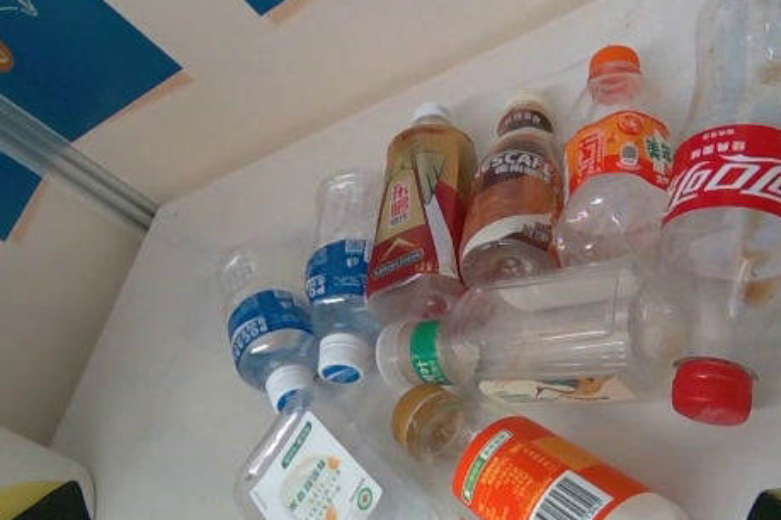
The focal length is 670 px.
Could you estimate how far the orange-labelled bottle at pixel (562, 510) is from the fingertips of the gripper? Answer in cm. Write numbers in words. Eighteen centimetres
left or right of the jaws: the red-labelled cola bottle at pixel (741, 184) Right
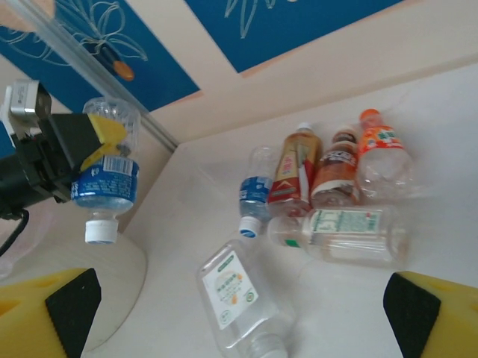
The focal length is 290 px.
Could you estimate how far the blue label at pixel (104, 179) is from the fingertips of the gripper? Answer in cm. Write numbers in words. Twenty-four centimetres
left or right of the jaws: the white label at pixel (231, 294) Left
